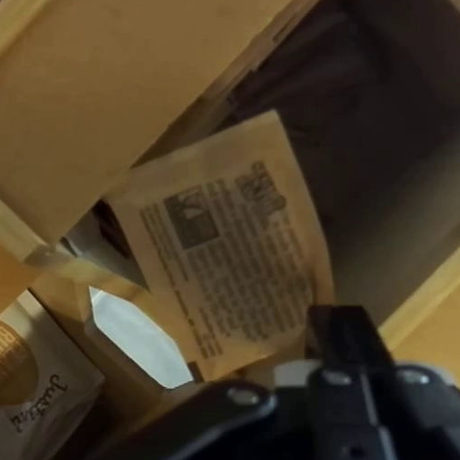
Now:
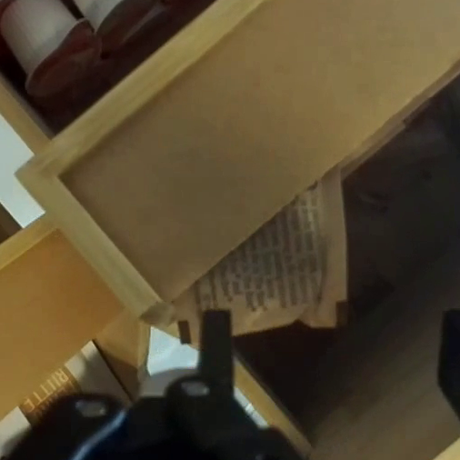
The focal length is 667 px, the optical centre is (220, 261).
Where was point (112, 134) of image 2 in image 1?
out of view
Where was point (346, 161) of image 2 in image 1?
[220, 88]
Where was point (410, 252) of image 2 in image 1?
[347, 182]
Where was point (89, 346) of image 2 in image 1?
[32, 305]
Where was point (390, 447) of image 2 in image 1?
hidden
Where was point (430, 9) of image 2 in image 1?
out of view
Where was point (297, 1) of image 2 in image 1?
out of view
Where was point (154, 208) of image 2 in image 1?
[28, 152]
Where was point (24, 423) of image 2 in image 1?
out of view
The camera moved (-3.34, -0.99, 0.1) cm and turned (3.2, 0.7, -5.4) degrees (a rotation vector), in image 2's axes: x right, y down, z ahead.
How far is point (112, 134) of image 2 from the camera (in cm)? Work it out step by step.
In image 1: out of view, so can't triangulate
Depth by eye ≈ 17.7 cm
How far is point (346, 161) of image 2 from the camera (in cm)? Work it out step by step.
In image 1: (220, 88)
Lens distortion: small
Without the rotation = (220, 88) rotated by (-3.2, -0.7, 5.4) degrees = (226, 128)
Parallax in x = 226 - 346 = -120 px
Pixels from centre = 226 - 220 = 6 px
Depth = (focal length * move right - pixels from centre * move ahead) / parallax = (667 * (-3.34) - 6 * 0.1) / (-120) = (-2227.78 - 0.6) / (-120) = -2228.38 / (-120) = 18.6 cm
